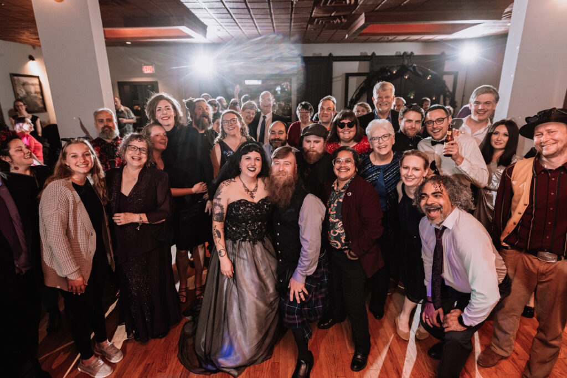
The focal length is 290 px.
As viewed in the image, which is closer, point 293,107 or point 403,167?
point 403,167

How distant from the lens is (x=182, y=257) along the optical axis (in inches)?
121

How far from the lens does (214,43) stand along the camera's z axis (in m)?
9.56

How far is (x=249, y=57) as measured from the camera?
33.0ft

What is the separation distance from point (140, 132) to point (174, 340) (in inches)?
75.1

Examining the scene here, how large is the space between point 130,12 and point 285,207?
612 cm

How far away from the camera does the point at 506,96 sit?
3557mm

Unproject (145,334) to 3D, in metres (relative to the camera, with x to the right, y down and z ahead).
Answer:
(-1.21, 1.28, 2.57)

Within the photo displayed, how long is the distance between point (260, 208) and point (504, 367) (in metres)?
2.30

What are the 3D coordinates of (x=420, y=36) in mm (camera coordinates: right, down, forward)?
(4179, -4643, 8875)

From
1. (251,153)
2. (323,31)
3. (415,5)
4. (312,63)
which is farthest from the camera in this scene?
(312,63)

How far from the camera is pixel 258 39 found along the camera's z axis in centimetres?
891

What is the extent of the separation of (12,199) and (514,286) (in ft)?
12.0

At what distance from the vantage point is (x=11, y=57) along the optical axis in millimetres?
7984

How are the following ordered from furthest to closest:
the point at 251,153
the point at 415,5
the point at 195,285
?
the point at 415,5
the point at 195,285
the point at 251,153

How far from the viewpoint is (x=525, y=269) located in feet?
6.96

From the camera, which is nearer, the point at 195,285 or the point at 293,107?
the point at 195,285

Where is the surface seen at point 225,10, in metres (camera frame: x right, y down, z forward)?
(-1.18, -3.61, 5.89)

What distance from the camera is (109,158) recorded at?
3.21 meters

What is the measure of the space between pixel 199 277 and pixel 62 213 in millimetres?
1619

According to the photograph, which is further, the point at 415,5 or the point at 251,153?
the point at 415,5

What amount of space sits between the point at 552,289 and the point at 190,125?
3.52 meters

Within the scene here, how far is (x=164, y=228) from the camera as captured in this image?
2.46 m
